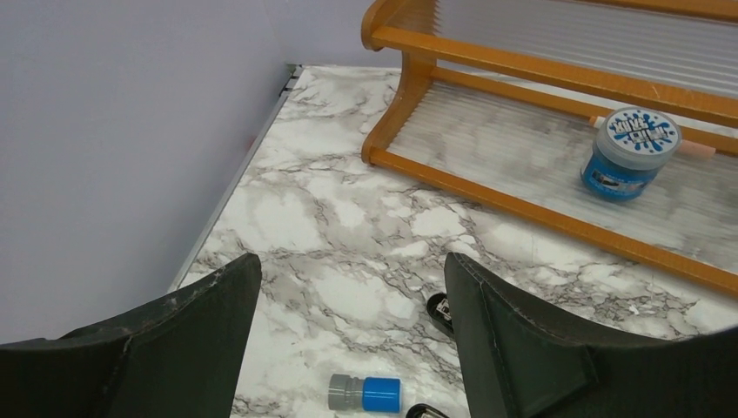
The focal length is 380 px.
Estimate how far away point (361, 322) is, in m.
0.373
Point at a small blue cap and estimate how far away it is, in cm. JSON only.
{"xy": [380, 398], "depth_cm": 31.2}
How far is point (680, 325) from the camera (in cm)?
33.2
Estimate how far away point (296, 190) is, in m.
0.476
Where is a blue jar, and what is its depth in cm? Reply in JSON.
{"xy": [639, 135], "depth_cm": 34.3}
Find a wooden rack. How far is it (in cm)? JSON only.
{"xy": [426, 48], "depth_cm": 34.1}
